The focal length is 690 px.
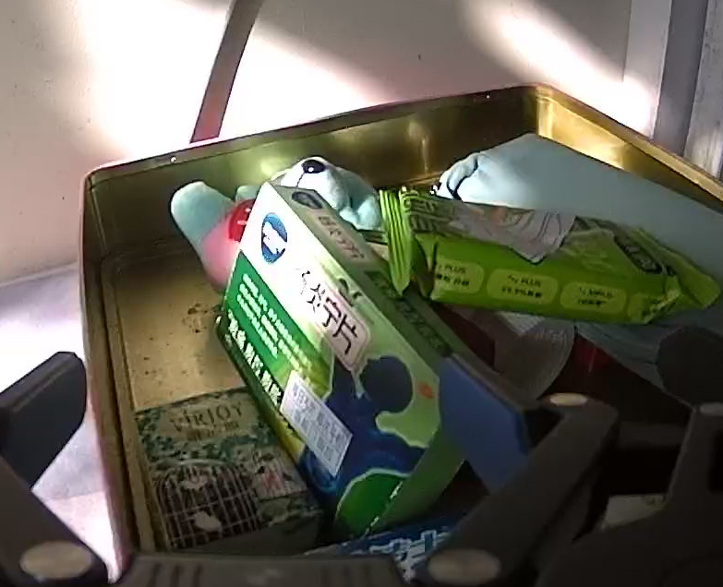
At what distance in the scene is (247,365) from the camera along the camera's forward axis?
28.1 cm

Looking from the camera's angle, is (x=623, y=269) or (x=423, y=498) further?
(x=623, y=269)

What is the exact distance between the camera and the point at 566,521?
79 millimetres

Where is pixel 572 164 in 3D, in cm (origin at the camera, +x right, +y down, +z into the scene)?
(11.9, -6.8, 36.9)

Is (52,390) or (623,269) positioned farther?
(623,269)

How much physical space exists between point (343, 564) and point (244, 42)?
367mm

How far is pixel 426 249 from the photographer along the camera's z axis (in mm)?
236

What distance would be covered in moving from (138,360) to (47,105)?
156 millimetres

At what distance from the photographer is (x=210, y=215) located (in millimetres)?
337

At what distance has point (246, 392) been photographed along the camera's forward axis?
0.928 ft

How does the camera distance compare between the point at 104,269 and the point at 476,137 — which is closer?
the point at 104,269

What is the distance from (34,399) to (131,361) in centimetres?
22.1

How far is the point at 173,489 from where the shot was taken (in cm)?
23.8

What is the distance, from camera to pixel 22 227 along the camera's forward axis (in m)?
0.385

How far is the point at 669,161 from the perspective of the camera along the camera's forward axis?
349 mm

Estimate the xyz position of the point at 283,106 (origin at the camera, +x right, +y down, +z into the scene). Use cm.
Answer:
(-4.8, -11.7, 41.9)

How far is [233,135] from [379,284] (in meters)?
0.219

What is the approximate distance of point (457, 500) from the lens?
22.7cm

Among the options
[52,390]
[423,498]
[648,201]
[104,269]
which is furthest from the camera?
[104,269]

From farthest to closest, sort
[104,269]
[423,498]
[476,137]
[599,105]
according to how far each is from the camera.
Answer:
[599,105], [476,137], [104,269], [423,498]

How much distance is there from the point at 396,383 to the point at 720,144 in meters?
0.446

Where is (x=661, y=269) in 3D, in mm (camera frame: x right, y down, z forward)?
(116, -6, 248)
